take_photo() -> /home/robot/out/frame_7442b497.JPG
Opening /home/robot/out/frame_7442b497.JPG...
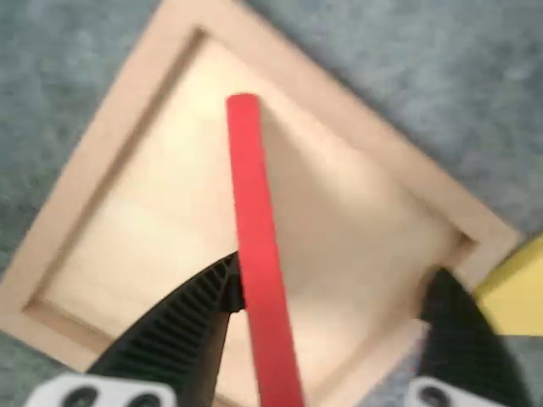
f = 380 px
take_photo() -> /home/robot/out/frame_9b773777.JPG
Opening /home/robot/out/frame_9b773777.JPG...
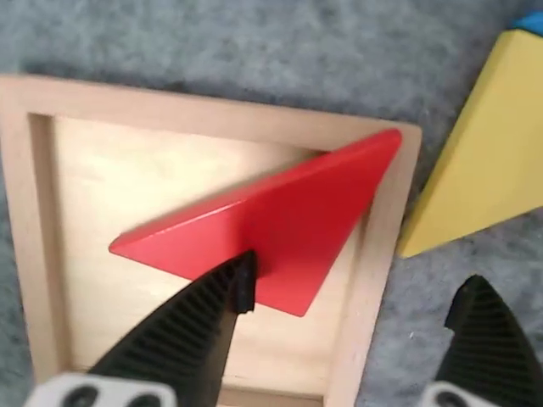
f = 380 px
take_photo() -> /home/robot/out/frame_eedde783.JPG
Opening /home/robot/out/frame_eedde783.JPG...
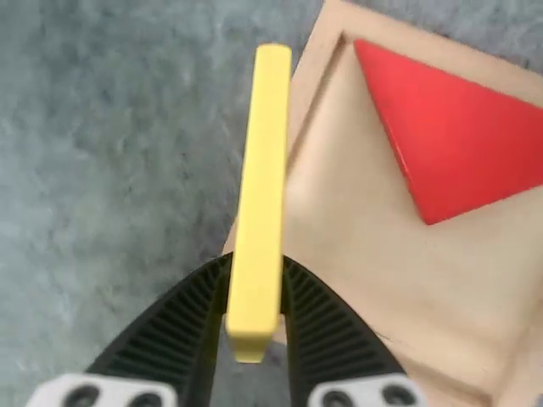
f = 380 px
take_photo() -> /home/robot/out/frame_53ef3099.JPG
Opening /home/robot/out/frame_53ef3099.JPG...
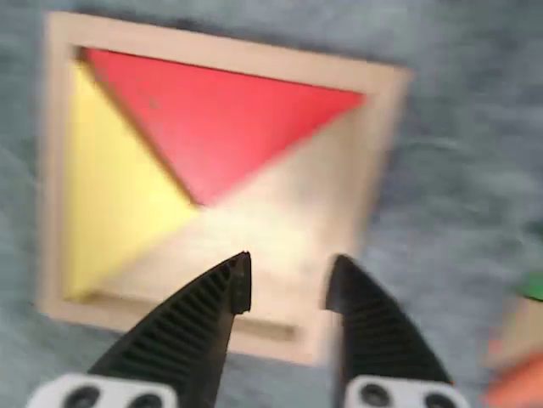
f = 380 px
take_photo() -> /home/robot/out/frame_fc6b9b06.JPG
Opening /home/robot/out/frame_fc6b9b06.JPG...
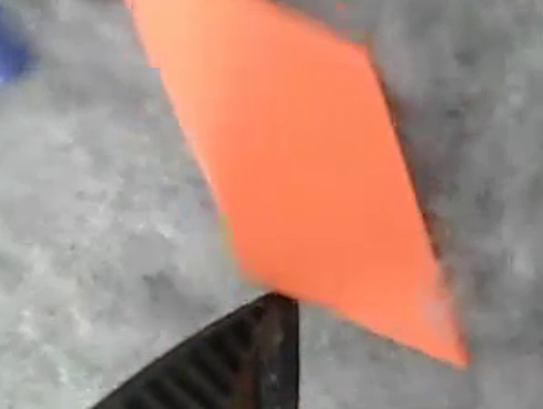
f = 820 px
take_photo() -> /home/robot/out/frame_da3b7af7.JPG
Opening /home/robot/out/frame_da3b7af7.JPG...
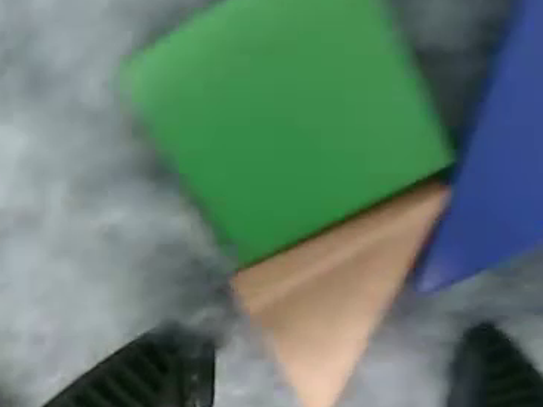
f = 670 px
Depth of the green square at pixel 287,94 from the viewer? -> 9.0 cm
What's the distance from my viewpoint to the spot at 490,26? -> 9.6 cm
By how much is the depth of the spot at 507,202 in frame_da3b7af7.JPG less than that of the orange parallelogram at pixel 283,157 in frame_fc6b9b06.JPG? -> 2.2 cm
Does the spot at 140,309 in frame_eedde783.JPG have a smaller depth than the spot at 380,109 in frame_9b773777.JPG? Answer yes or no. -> No
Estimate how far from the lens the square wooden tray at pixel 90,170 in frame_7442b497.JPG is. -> 10.9 cm
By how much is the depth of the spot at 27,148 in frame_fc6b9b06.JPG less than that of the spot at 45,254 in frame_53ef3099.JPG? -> 2.9 cm
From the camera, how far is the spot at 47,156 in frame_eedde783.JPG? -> 16.1 cm
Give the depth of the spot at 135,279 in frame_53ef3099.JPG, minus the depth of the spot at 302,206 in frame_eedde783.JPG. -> 2.2 cm
